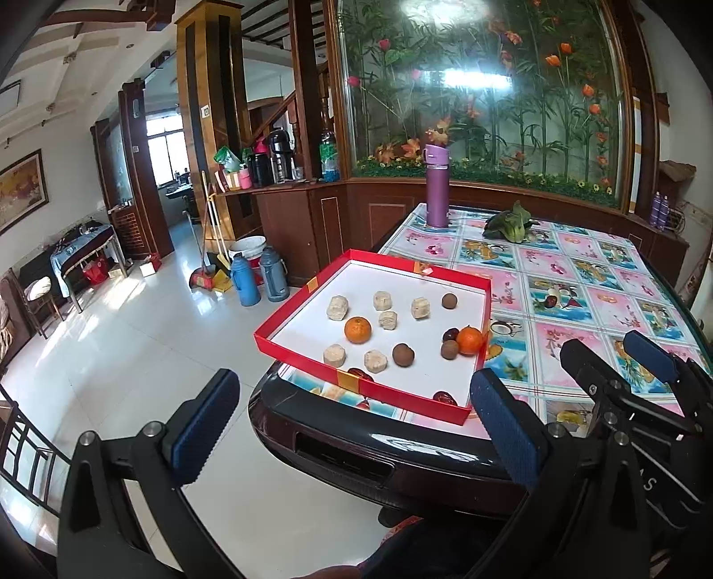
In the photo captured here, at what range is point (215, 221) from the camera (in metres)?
1.929

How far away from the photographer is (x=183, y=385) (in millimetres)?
1200

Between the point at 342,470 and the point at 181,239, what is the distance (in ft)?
13.764

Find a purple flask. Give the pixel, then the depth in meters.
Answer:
(437, 187), 0.646 meters

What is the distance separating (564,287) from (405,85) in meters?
1.387

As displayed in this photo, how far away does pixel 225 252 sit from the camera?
6.546 feet

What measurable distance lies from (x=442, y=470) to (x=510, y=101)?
1.644 metres

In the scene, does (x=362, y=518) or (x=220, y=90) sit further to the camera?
(x=220, y=90)

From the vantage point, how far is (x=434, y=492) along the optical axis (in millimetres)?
191

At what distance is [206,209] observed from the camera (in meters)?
1.871

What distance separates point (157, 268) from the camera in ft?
8.510

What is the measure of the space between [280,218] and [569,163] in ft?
6.020

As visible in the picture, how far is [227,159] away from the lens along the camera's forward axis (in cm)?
162.0

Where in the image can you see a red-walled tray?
(312, 356)

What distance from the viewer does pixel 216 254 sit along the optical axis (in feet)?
6.932

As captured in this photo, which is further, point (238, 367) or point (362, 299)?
point (238, 367)

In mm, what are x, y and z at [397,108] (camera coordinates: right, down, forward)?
(246, -1049, 1277)

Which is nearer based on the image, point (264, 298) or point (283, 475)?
point (283, 475)

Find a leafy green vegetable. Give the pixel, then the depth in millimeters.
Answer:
(508,225), 574 millimeters

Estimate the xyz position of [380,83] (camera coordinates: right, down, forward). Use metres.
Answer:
(0.155, -1.201, 1.219)
